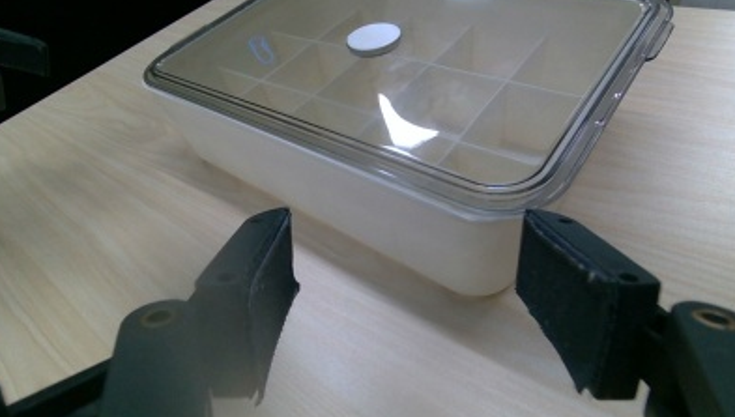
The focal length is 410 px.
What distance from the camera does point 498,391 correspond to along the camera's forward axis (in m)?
0.184

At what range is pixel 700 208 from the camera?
226mm

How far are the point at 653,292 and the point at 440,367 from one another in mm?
145

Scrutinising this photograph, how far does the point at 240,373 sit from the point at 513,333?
0.531 feet

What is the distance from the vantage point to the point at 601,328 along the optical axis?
69 millimetres

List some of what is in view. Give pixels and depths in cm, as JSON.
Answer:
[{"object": "lid", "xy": [414, 79], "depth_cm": 27.3}, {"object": "disc", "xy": [374, 38], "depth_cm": 25.7}]

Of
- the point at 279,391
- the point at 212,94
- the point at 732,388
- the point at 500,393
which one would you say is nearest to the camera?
the point at 732,388

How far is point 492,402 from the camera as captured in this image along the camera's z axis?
0.181m

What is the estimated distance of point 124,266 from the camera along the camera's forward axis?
0.924 ft

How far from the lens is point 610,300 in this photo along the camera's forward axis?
0.067 meters

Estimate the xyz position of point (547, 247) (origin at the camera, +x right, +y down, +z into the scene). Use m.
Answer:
(0.038, 0.008, 0.086)

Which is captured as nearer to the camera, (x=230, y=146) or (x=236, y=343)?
(x=236, y=343)

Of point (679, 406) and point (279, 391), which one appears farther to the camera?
point (279, 391)

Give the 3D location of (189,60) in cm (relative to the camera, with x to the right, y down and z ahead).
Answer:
(-13.6, -11.3, 31.1)

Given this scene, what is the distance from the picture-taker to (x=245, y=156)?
0.848ft

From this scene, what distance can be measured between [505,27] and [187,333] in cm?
30.6

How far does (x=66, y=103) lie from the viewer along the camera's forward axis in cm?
47.2

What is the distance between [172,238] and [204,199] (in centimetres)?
3.8
